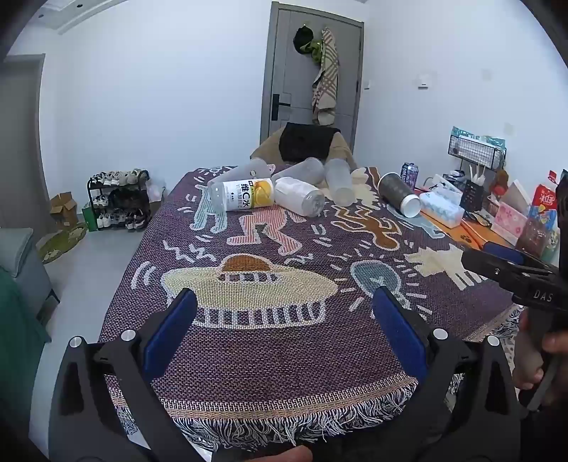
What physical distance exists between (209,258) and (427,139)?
133.7 cm

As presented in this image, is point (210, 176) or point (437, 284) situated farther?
point (210, 176)

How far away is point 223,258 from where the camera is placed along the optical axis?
314 mm

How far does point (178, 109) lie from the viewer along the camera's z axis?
1.467m

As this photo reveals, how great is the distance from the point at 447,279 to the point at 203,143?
73.21 inches

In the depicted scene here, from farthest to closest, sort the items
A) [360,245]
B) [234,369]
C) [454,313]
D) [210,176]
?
[210,176] → [360,245] → [454,313] → [234,369]

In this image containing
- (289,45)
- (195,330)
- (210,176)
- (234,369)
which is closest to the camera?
(234,369)

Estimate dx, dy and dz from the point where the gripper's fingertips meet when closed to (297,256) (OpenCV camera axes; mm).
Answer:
(20, 9, 200)

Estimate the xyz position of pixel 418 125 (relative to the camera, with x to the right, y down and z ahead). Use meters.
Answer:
(0.851, -0.649, 1.081)

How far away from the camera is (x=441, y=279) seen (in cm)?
29.4

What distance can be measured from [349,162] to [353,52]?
4.538 ft

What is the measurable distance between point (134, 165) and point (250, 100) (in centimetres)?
118.9

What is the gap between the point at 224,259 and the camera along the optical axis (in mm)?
309

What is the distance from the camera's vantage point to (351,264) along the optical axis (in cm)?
32.5

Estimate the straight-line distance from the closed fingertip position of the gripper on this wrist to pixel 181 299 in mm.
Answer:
61

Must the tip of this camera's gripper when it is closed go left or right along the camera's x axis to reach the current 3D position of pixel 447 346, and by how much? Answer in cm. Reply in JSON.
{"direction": "right", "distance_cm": 6.0}

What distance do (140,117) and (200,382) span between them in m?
2.018

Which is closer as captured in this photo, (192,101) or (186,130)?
(192,101)

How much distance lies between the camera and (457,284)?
0.279m

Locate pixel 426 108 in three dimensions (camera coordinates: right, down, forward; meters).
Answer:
(0.866, -0.728, 0.973)

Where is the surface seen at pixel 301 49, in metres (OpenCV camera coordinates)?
(0.148, -1.473, 1.362)

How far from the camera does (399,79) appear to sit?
1130mm

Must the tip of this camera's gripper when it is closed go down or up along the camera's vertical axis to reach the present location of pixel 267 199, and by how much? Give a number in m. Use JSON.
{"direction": "up", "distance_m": 0.095}

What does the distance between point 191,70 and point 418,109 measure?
171.6 cm

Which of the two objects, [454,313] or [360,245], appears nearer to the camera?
[454,313]

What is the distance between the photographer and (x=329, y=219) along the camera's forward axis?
0.456 meters

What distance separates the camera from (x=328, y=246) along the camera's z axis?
365mm
